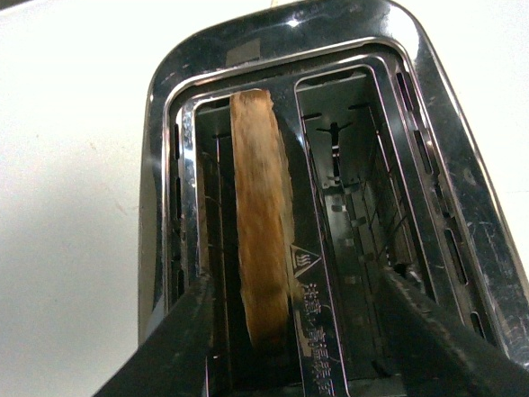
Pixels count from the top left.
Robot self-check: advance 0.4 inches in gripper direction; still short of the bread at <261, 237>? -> Yes
